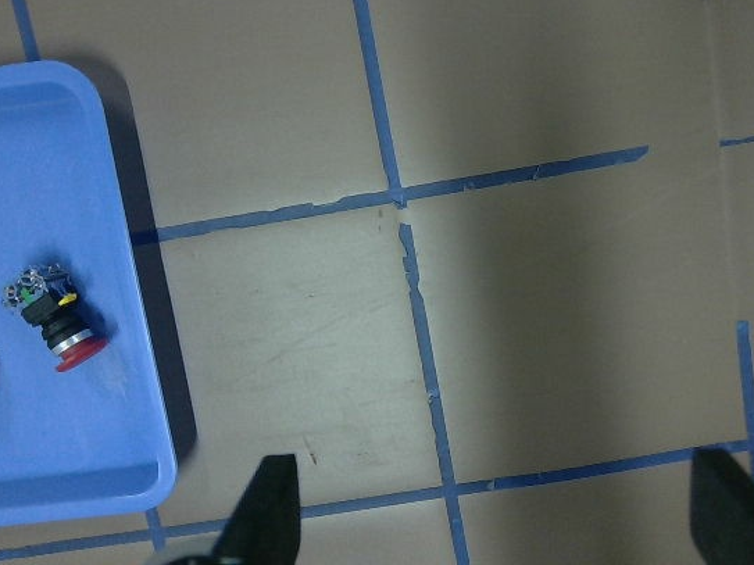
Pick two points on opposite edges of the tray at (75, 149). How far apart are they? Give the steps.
Physical size: about 32.7 cm
Opposite edges: (84, 77), (84, 515)
Size in the image = 515 - 77 = 438 px
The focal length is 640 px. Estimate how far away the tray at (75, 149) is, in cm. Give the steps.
Depth = focal length * physical size / size in the image = 640 * 32.7 / 438 = 47.8 cm
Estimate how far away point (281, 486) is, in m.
0.130
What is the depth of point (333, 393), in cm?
49.9
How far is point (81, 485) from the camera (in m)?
0.498
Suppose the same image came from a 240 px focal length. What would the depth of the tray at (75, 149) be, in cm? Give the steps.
Depth = focal length * physical size / size in the image = 240 * 32.7 / 438 = 17.9 cm
